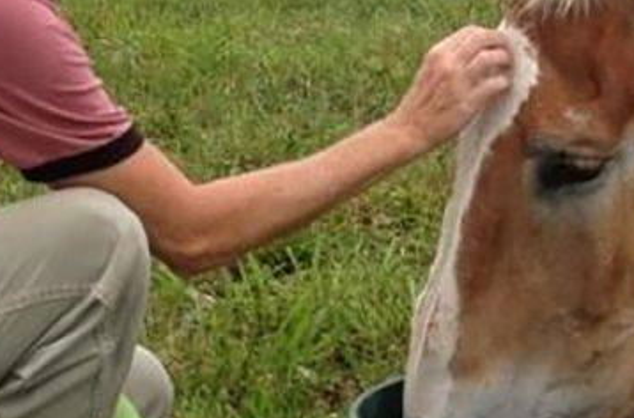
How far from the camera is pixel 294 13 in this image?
8.29 m

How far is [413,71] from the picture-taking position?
21.4 feet

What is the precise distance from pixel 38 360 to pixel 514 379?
751mm

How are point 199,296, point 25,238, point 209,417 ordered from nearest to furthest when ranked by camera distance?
point 25,238 → point 209,417 → point 199,296

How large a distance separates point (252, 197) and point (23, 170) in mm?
376

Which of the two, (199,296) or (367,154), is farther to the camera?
(199,296)

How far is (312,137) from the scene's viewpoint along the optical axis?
5.69m

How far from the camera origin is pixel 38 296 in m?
2.63

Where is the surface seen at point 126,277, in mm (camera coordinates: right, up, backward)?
(-288, -103, -2675)

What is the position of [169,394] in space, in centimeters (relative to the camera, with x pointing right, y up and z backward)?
(-28, -35, -337)

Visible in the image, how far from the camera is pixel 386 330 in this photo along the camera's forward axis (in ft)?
13.0

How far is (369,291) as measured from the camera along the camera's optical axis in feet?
13.7

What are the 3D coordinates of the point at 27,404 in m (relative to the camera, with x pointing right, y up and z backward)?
(-0.44, -0.29, -2.68)

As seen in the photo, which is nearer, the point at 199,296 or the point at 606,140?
the point at 606,140

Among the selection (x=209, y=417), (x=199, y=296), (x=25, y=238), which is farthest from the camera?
(x=199, y=296)

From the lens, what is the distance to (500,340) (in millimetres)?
2794

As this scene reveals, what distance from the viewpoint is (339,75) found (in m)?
6.52

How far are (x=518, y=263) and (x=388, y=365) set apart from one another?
1.10m

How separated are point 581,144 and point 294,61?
4.04m

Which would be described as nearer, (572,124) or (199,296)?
(572,124)

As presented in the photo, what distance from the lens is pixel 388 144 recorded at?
2.86 m

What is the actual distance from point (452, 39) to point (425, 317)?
1.50 feet

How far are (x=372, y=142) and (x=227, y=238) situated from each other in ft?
0.94
